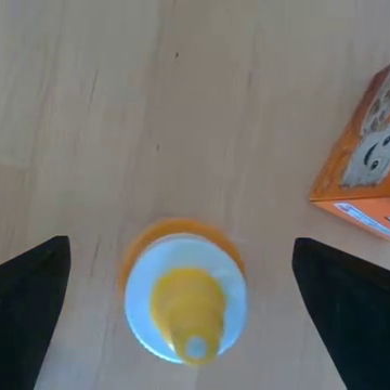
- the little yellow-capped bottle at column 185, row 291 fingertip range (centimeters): 4.0
